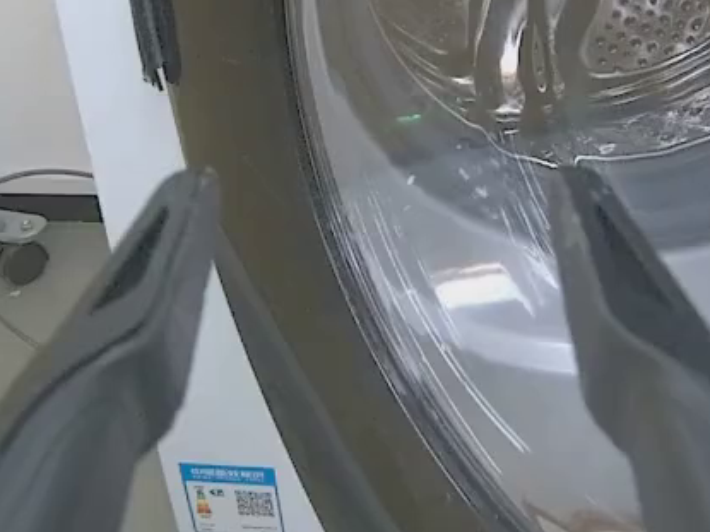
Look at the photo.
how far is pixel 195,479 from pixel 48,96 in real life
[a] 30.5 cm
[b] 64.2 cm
b
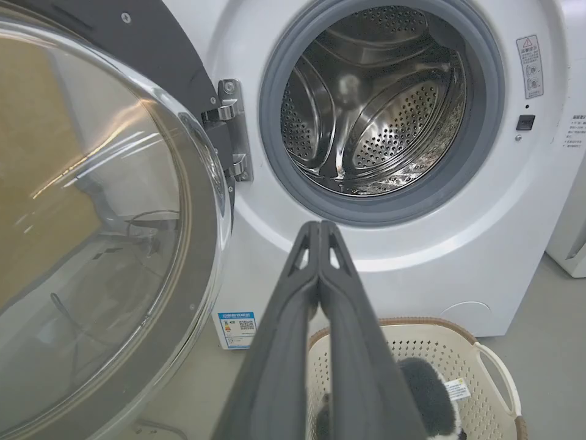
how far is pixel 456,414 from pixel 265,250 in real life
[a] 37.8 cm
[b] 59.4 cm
a
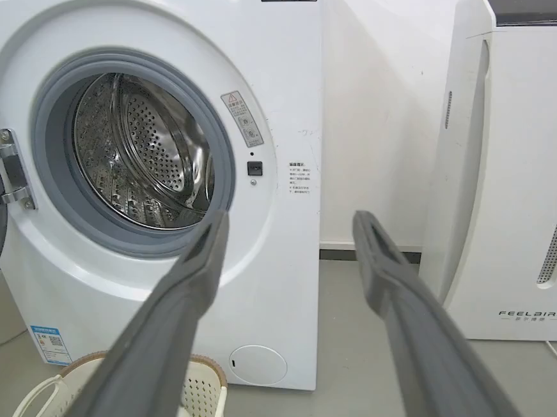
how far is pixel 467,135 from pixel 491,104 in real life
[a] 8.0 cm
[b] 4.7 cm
a
